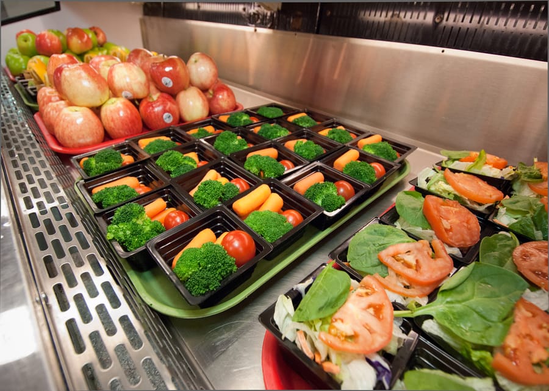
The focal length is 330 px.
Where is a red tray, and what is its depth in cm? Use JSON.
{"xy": [89, 148], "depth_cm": 54.3}
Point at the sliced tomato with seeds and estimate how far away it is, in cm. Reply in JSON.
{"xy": [362, 320], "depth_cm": 26.6}
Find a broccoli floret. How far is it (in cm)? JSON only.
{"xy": [132, 226], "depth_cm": 35.3}
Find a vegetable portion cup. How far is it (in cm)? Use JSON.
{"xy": [186, 234], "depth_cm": 36.7}
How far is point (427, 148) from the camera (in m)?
0.608
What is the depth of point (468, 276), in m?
0.291
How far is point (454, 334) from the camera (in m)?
0.266
